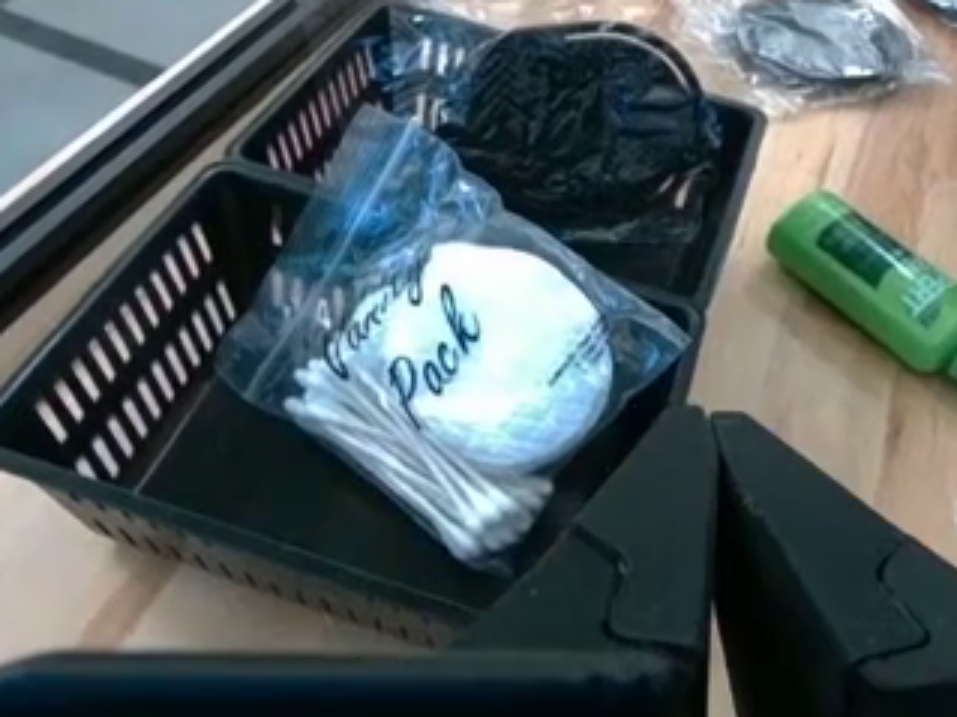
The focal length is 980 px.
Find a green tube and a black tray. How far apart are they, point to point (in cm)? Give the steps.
Green tube: pixel (904, 304), depth: about 35.4 cm
Black tray: pixel (118, 424), depth: about 27.1 cm
Offset in the image plane: about 24.7 cm
Depth offset = 35.4 - 27.1 = 8.3 cm
Distance = sqrt(offset in the image plane^2 + depth offset^2) = sqrt(24.7^2 + 8.3^2) = 26.1 cm
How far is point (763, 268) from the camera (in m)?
0.390
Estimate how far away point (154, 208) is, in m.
0.354
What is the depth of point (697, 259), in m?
0.334
